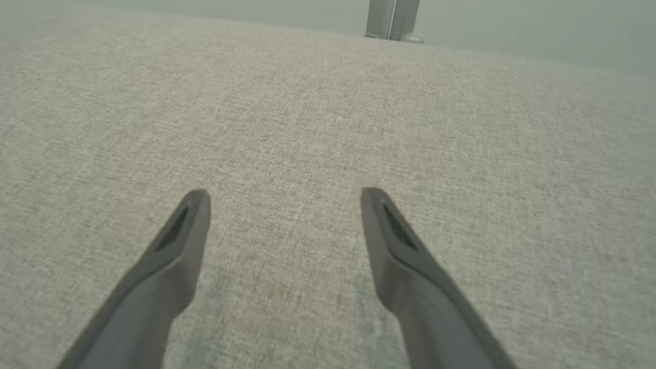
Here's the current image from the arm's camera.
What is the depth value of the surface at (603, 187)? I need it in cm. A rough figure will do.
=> 18 centimetres
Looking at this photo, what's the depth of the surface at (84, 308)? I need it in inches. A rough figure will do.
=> 4 inches
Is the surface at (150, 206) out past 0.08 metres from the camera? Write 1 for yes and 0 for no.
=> 1
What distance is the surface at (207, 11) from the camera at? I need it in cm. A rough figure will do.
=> 64 centimetres
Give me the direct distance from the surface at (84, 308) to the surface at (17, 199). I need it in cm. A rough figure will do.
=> 7 centimetres
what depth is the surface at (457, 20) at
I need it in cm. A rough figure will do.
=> 59 centimetres
